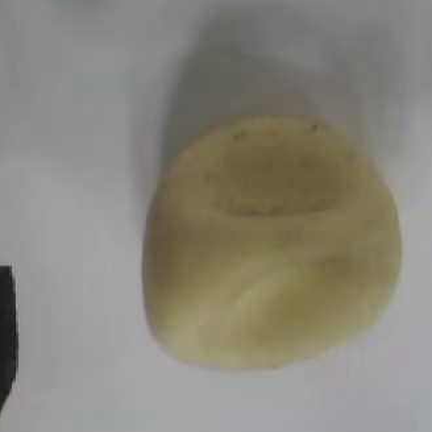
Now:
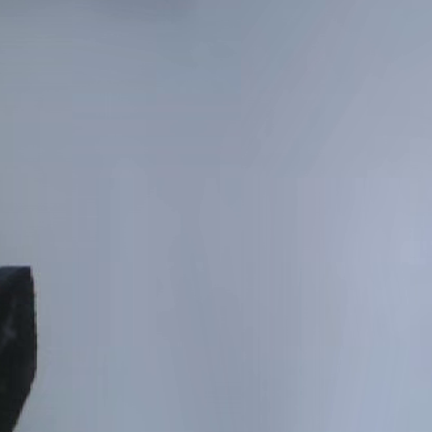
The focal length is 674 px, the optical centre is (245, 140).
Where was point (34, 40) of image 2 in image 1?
out of view
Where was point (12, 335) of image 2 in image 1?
on the gripper
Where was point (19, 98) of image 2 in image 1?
out of view
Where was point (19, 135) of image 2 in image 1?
out of view
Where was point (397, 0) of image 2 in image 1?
out of view
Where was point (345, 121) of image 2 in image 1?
out of view
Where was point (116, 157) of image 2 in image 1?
out of view
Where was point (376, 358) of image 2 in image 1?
out of view
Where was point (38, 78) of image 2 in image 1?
out of view
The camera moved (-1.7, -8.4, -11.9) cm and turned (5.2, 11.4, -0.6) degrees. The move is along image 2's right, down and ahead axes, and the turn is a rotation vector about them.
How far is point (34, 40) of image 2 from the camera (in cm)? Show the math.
Same point in image 1: out of view, so can't triangulate
Depth by eye ≈ 28.3 cm
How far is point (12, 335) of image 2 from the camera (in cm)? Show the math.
Same point in image 1: it moves with the camera, so can't triangulate
Depth by eye ≈ 10.8 cm
